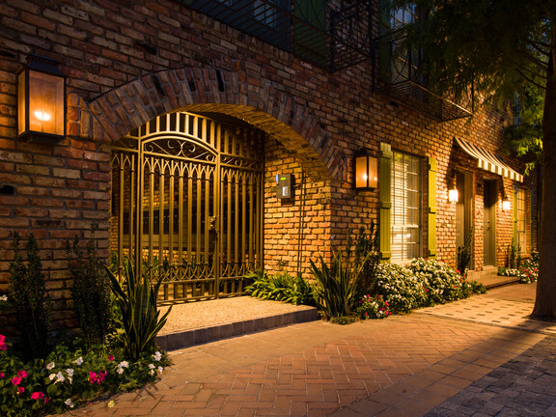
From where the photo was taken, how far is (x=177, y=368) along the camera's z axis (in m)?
3.37

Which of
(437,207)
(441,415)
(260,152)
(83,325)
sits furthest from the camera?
(437,207)

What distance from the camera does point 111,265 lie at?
370cm

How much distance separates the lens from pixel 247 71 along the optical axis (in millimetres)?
4746

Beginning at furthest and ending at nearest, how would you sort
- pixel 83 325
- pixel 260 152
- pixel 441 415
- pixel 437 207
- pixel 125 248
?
pixel 437 207
pixel 260 152
pixel 125 248
pixel 83 325
pixel 441 415

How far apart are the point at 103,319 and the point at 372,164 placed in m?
4.34

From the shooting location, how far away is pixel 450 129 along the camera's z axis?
8640mm

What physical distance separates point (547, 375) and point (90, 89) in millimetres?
4644

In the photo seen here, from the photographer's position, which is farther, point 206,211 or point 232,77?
point 206,211

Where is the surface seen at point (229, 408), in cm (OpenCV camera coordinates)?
(-33, 134, 267)

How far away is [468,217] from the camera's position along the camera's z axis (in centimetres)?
974

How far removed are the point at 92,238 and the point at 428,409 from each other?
2834mm

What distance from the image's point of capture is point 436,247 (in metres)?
7.99

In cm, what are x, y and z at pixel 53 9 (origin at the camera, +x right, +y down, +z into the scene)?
(-188, -167, 330)

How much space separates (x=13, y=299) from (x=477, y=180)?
9.78 meters

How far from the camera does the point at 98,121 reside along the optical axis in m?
3.50

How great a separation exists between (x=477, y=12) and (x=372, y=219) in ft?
10.3

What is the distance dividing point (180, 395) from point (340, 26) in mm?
5619

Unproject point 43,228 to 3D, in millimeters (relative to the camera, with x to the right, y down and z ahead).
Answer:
(-1904, 161, 3212)

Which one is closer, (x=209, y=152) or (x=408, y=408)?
(x=408, y=408)

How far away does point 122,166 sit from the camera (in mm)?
4652

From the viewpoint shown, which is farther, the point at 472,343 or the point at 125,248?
the point at 125,248

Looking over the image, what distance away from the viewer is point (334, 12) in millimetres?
6048
